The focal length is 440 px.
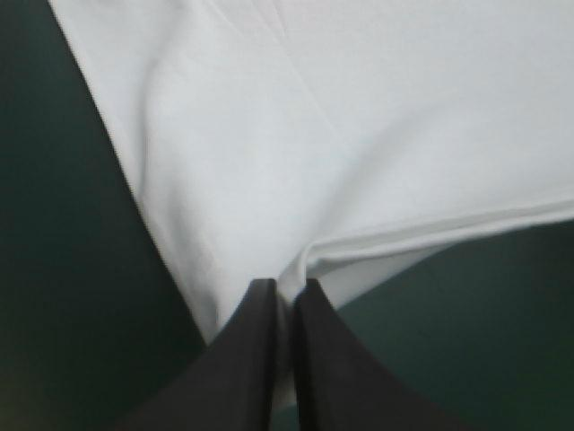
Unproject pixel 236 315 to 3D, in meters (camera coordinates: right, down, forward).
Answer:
(-0.010, 0.026, 0.094)

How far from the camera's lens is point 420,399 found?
0.07 metres

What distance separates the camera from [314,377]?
7.4cm

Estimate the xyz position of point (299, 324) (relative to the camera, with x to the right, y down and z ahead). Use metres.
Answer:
(0.003, 0.029, 0.098)

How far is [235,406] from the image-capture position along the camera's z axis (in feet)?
0.21

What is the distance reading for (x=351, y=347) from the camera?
0.271 feet

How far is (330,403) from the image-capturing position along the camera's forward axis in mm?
65

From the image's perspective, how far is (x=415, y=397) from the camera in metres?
0.07

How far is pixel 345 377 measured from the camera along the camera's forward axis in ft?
0.24

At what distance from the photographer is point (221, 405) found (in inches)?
2.52

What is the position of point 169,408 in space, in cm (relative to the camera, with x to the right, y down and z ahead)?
(-1.6, 3.0, 6.3)

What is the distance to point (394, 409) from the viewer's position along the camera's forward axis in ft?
0.21
